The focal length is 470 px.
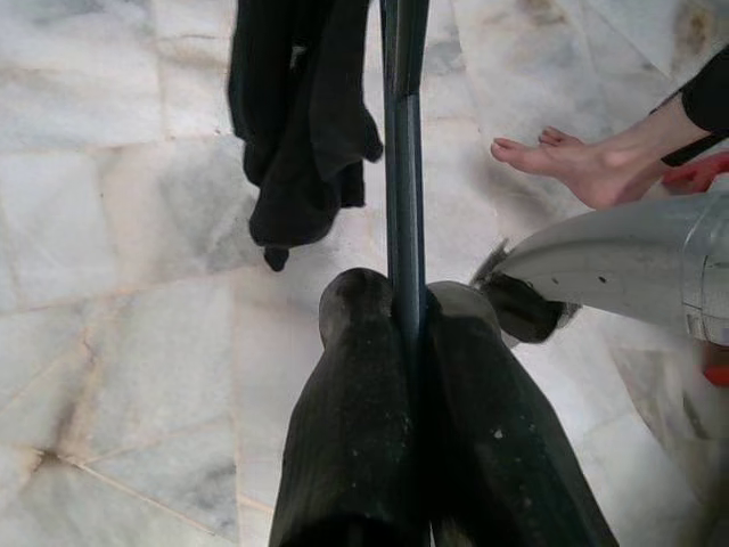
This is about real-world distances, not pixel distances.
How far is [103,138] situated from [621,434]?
1072mm

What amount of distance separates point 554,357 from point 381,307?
89.1cm

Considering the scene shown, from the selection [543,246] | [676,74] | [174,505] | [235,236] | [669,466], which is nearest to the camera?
[543,246]

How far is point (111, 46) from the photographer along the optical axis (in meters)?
0.795

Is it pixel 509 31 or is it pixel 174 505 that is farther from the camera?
pixel 509 31

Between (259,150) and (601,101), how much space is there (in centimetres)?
90.6

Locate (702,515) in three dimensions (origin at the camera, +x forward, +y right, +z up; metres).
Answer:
(0.884, 0.642, -0.464)

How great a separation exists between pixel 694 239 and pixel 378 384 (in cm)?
27.0

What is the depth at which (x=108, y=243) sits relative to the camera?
0.725m

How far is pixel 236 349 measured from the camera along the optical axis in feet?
2.407

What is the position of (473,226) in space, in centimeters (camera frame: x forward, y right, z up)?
(86.3, 19.8, 8.8)

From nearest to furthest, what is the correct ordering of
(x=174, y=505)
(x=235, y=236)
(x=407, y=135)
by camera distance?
1. (x=407, y=135)
2. (x=174, y=505)
3. (x=235, y=236)

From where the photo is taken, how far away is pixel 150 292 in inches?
28.46

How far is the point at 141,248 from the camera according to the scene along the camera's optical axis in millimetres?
733

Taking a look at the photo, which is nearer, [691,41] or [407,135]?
[407,135]

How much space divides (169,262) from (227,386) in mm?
218

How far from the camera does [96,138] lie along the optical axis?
755 mm

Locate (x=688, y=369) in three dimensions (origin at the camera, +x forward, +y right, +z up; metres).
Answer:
(0.956, 0.669, -0.200)

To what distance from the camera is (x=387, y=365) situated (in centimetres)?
6.6

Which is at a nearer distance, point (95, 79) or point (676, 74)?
point (95, 79)

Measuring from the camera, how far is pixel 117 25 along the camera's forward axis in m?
0.806

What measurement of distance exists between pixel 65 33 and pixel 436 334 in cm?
97.9

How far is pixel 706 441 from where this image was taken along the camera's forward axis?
0.926m
